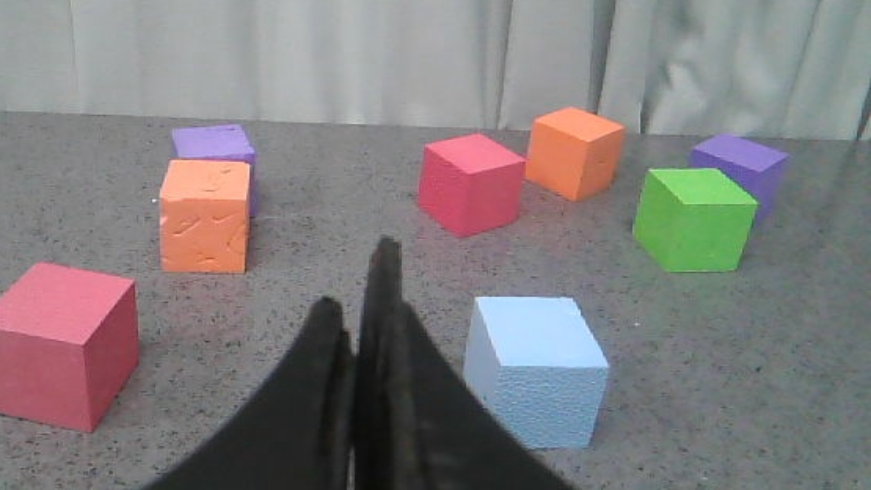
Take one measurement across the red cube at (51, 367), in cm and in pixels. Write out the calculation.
Physical size ≈ 8.4 cm
Endpoints: (41, 422), (71, 269)
Size in pixels = sqrt((71 - 41)^2 + (422 - 269)^2) = 156 px
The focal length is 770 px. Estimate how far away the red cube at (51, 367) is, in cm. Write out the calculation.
Depth = focal length * physical size / size in pixels = 770 * 8.4 / 156 = 41.5 cm
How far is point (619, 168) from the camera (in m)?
0.773
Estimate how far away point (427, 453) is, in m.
0.075
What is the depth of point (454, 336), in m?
0.517
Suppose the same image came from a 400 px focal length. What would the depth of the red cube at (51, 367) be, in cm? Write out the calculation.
Depth = focal length * physical size / size in pixels = 400 * 8.4 / 156 = 21.5 cm
